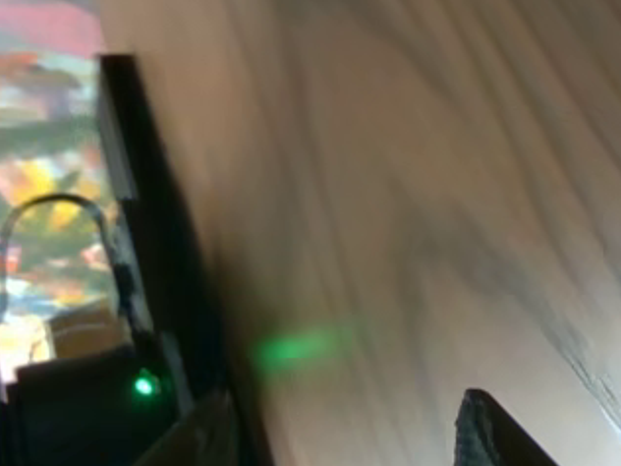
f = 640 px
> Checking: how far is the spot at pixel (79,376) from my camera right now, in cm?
approximately 29.4 centimeters
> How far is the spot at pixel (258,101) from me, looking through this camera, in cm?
approximately 21.8 centimeters
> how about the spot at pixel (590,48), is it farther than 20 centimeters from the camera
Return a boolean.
false
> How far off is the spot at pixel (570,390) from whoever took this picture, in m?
approximately 0.111 meters
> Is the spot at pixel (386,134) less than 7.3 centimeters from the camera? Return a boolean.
false
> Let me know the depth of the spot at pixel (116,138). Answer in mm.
approximately 364 millimeters
